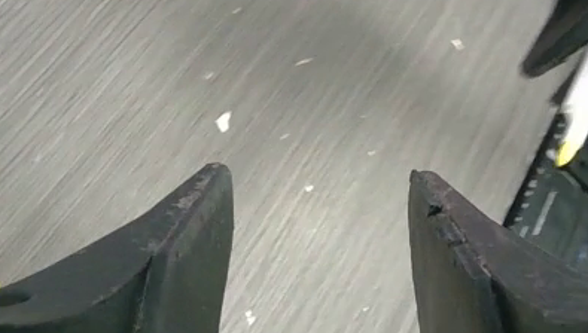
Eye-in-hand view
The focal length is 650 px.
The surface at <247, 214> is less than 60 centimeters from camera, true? Yes
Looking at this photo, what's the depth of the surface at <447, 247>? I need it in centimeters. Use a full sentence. Along the camera's viewing axis, the surface at <447, 247> is 9.8 centimeters out.
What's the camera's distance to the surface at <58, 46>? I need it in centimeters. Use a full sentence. In this image, the depth of the surface at <58, 46> is roughly 32.9 centimeters.
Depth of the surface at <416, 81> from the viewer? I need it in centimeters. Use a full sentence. The distance from the camera to the surface at <416, 81> is 42.4 centimeters.
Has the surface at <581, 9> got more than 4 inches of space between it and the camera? Yes
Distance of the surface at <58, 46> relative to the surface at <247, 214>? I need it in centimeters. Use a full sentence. The surface at <247, 214> and the surface at <58, 46> are 13.2 centimeters apart.
